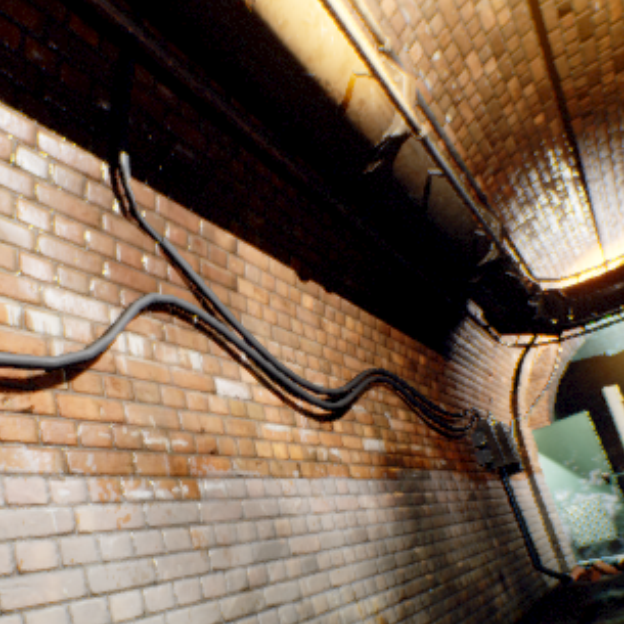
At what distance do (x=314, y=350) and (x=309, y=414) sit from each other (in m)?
0.47

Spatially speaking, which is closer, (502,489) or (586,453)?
(502,489)

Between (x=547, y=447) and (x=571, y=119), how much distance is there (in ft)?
19.9

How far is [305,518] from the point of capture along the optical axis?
3073 millimetres

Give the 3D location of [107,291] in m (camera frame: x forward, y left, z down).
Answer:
(2.38, 0.76, -0.06)

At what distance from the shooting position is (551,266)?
877 centimetres

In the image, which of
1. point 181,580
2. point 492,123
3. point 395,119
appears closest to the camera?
point 181,580

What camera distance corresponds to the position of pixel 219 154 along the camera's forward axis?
3.21 m

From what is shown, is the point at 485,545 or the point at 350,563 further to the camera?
the point at 485,545

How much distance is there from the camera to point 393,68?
3288 millimetres

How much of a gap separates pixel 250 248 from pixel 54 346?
5.07 feet

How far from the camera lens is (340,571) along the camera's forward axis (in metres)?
3.16

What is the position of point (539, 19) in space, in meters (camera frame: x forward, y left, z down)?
(4.85, -1.43, -1.82)

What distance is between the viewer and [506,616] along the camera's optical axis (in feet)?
17.8

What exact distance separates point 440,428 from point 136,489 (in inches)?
166

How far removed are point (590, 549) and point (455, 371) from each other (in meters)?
5.02

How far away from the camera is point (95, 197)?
2.46 metres

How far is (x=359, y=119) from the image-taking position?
3030mm

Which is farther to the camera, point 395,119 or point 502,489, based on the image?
point 502,489

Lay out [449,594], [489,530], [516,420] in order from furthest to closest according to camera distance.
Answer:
[516,420] > [489,530] > [449,594]

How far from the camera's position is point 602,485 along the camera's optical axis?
9948 mm

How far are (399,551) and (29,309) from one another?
285 cm

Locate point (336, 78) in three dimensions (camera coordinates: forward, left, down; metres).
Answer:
(2.78, -0.07, -0.88)
